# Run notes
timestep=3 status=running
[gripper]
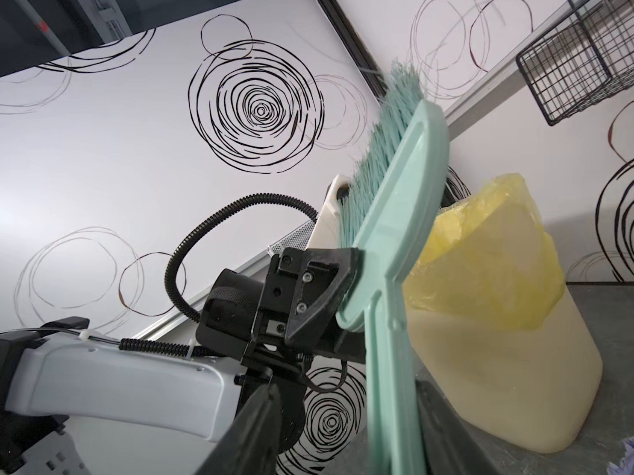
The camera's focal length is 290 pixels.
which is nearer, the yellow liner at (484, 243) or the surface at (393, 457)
That would be the surface at (393, 457).
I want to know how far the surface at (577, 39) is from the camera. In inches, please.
Somewhere near 14.5 inches.
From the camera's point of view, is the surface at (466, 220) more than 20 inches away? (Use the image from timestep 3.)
nope
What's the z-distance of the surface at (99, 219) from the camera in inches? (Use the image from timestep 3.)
Roughly 23.7 inches.
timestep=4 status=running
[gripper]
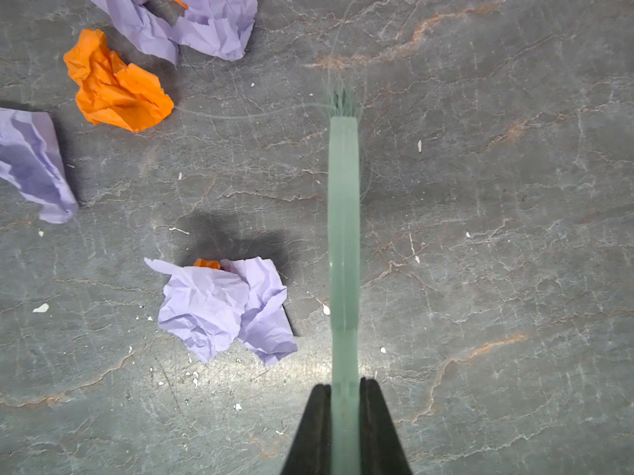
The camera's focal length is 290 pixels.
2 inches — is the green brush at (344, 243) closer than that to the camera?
nope
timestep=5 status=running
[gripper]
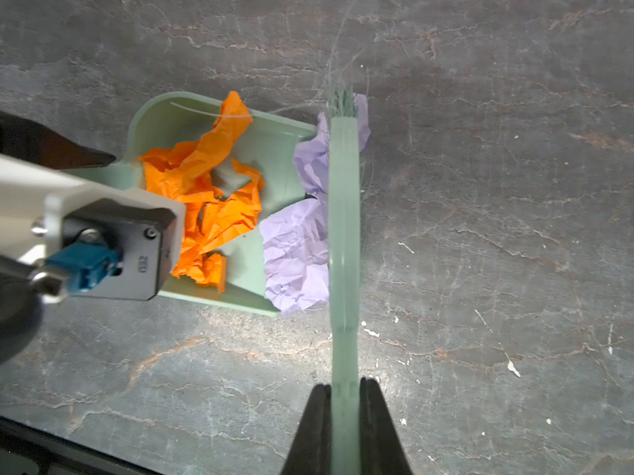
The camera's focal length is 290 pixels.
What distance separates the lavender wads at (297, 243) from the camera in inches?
9.0 inches, roughly.
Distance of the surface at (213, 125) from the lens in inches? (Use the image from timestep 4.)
I'd say 9.2 inches.
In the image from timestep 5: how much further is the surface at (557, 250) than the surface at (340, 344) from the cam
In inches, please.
Roughly 5.5 inches farther from the camera.
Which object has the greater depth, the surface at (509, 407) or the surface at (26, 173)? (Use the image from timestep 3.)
That's the surface at (26, 173).
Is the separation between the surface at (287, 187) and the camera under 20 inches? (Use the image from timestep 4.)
yep
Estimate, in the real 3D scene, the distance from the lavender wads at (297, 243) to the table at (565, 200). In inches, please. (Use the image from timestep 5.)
roughly 8.8 inches
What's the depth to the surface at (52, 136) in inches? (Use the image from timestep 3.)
23.9 inches or so.
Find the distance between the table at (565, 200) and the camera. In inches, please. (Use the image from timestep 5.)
I'd estimate 8.6 inches.
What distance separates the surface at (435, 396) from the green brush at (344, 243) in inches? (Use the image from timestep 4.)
Estimated: 8.8 inches.
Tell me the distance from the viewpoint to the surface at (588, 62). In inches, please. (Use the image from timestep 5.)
Estimated at 8.2 inches.
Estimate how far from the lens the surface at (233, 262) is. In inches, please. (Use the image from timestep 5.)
About 9.7 inches.
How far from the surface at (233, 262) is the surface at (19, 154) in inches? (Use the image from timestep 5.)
approx 5.3 inches
